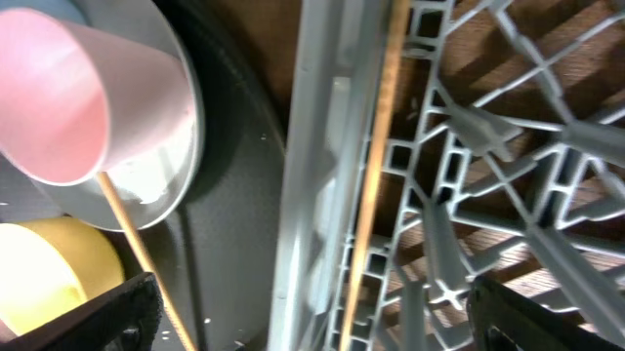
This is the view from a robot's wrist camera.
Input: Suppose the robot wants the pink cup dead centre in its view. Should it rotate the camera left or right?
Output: left
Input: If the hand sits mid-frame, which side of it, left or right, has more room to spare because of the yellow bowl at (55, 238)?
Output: right
